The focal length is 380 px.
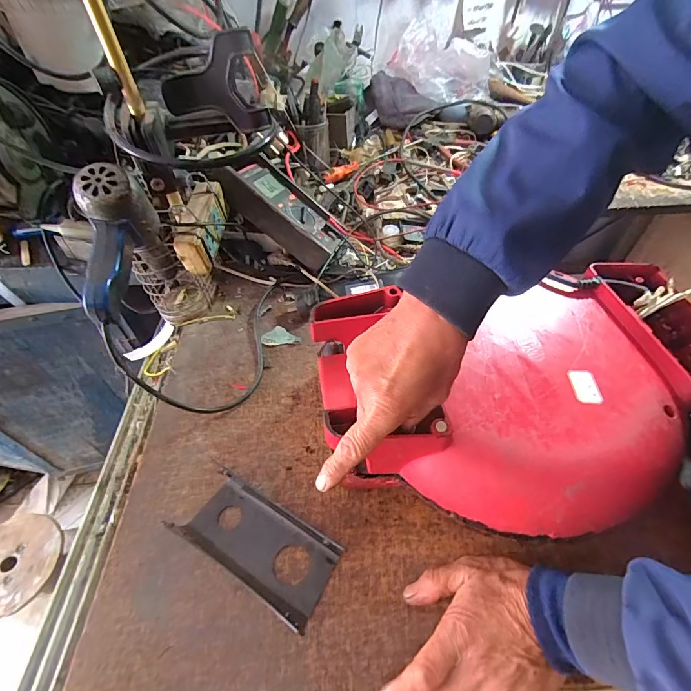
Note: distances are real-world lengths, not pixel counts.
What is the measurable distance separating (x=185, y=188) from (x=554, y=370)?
510 mm

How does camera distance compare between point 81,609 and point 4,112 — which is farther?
point 4,112

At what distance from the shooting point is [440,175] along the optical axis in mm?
777

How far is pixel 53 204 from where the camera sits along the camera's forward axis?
0.671 m

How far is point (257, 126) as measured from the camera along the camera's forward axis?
0.331m

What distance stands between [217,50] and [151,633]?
48.1 cm

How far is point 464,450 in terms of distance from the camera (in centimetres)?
33.1

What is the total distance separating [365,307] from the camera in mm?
444

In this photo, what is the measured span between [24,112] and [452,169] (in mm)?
719

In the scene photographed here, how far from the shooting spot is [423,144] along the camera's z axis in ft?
2.786

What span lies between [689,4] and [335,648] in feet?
1.703

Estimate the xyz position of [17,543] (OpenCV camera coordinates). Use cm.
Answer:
(-82.1, 49.7, 97.8)

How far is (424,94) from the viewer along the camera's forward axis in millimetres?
893

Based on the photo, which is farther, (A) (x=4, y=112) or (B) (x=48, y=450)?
(B) (x=48, y=450)

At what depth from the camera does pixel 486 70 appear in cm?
81.2

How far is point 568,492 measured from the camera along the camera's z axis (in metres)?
0.307

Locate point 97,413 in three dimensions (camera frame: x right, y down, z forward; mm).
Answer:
(-586, 162, 917)

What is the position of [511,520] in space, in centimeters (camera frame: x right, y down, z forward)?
(14.0, 14.7, 31.8)

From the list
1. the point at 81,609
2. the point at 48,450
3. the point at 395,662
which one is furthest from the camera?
the point at 48,450

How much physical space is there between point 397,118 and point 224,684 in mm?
1045

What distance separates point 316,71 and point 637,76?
777mm

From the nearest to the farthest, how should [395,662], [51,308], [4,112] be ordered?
[395,662] < [4,112] < [51,308]

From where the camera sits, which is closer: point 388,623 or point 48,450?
point 388,623
